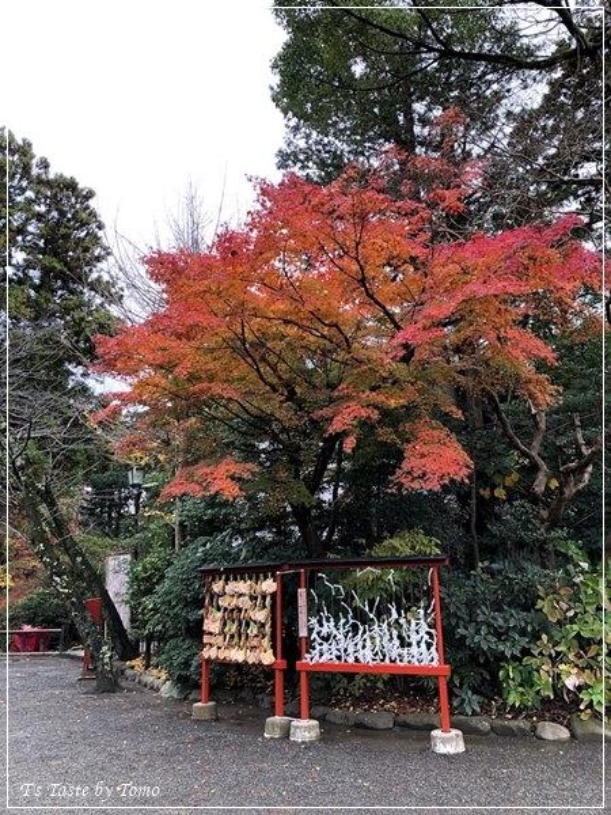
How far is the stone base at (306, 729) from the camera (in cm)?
510.4
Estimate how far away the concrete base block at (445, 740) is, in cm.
466.4
